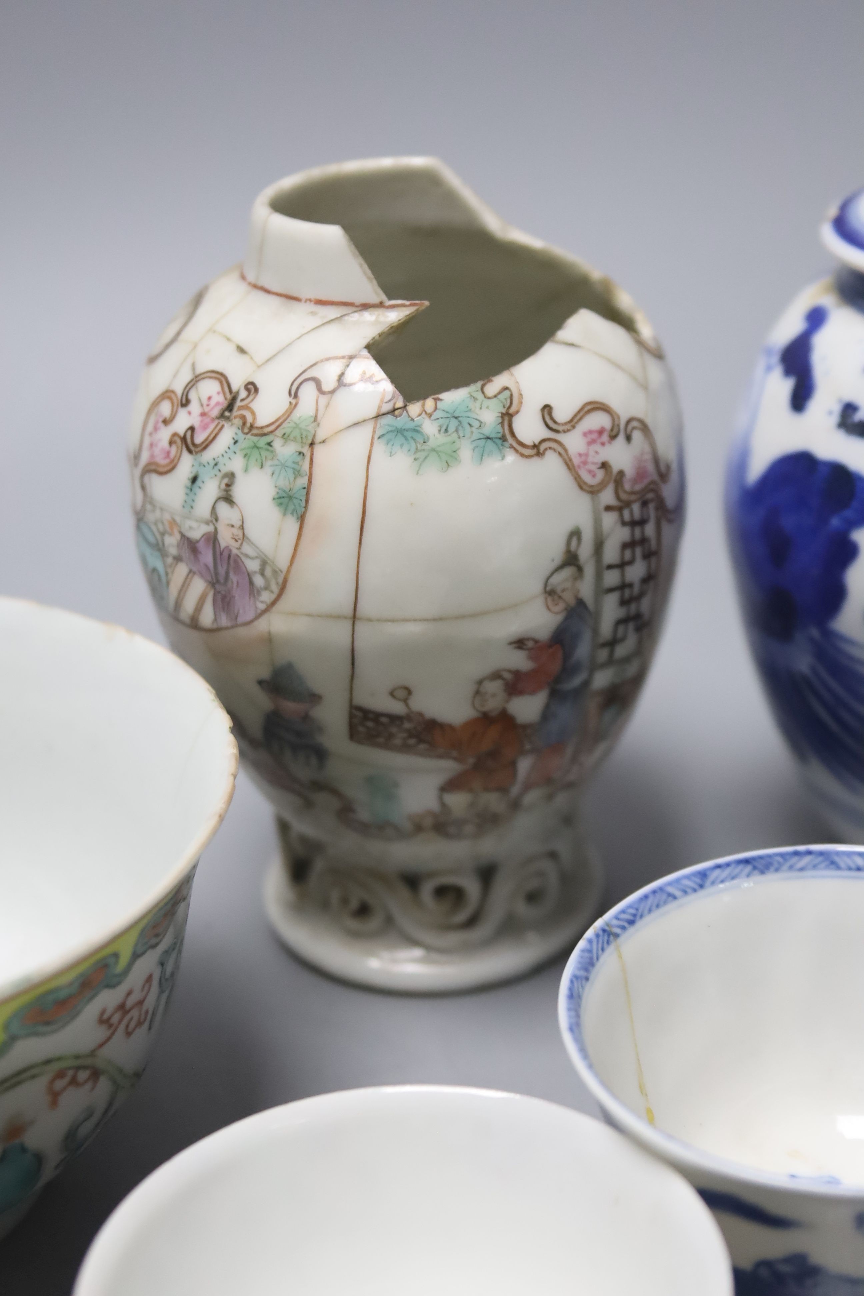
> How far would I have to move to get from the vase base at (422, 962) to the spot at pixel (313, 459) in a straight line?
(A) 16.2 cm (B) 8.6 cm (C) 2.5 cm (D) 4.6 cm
(B)
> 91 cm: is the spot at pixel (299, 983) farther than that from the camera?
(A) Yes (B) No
(B)
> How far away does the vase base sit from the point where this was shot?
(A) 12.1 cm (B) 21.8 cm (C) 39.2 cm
(C)
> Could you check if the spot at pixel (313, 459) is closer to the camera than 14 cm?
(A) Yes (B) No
(B)
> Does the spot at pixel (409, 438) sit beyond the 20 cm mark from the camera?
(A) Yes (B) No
(A)
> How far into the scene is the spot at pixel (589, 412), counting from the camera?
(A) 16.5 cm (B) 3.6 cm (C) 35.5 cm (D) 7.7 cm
(C)
